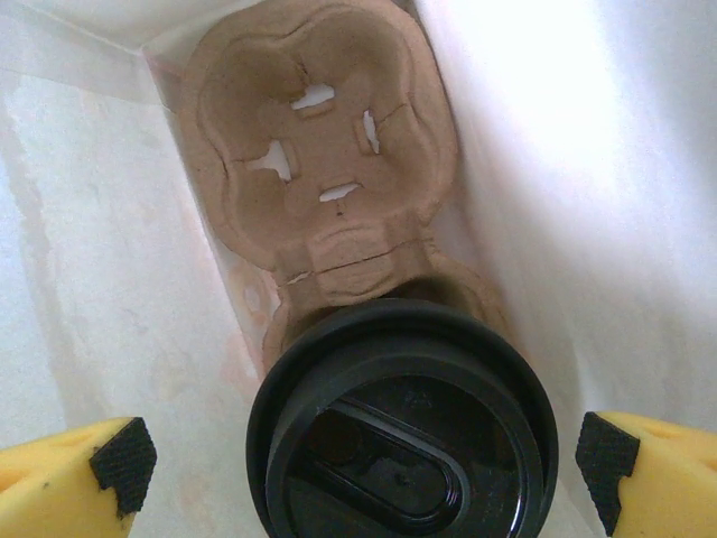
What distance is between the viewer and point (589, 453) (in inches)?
3.60

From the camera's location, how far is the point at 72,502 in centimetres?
6.9

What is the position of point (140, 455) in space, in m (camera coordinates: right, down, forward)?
(-0.046, 0.039, 0.090)

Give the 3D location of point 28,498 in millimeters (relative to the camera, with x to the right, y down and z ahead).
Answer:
(-47, 33, 62)

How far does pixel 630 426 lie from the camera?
0.265 ft

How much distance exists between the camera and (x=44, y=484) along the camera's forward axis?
0.212ft

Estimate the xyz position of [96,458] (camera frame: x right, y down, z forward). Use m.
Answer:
(-0.046, 0.033, 0.076)

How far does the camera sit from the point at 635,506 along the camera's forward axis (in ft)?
0.25

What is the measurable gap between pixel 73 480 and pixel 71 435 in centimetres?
1.5

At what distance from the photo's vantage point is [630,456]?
78mm

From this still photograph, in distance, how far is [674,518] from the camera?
6.8 centimetres

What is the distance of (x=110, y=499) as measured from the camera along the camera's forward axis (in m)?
0.08

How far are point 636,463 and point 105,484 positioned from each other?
95 millimetres

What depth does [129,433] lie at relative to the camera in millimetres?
86
